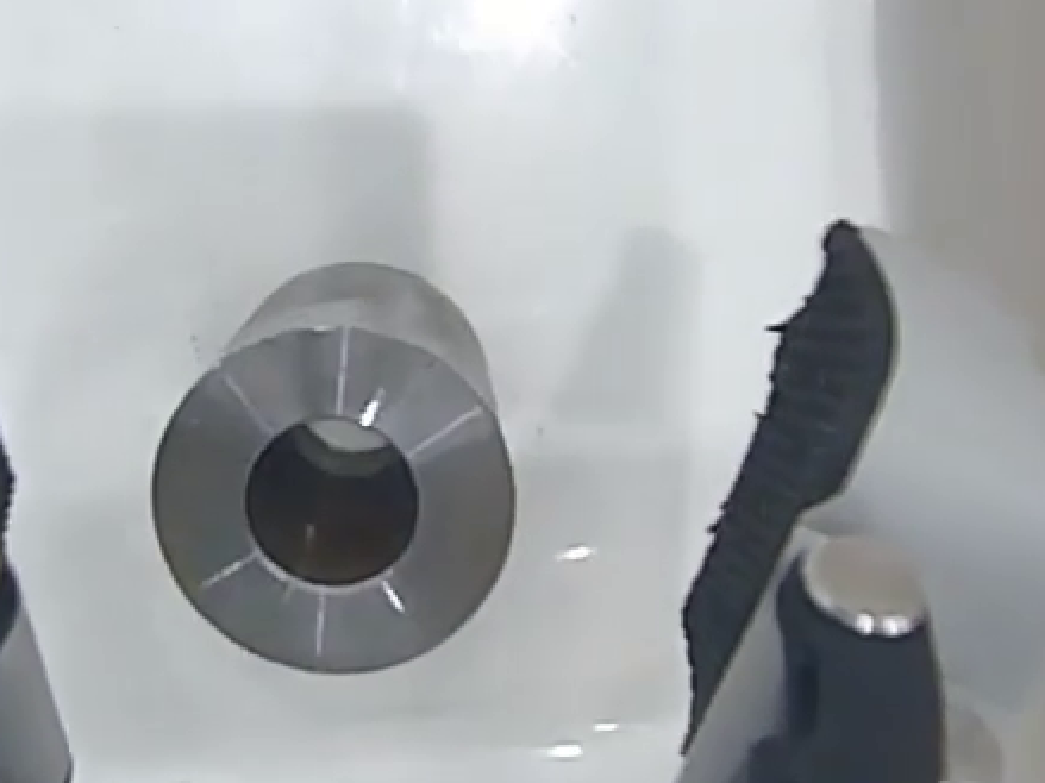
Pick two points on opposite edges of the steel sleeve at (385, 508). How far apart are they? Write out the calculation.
Actual size ≈ 3.6 cm
Endpoints: (215, 366), (487, 594)
Apparent size = √((487 − 215)² + (594 − 366)²) = 355 px
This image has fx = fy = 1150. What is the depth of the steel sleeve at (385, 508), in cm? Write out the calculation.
Depth = focal length × actual size ÷ apparent size = 1150 × 3.6 ÷ 355 = 11.7 cm
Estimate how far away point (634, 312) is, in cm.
16.4
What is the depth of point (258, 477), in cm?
11.9
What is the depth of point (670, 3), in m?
0.156
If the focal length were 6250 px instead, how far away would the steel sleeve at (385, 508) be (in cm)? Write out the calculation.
Depth = focal length × actual size ÷ apparent size = 6250 × 3.6 ÷ 355 = 63.4 cm
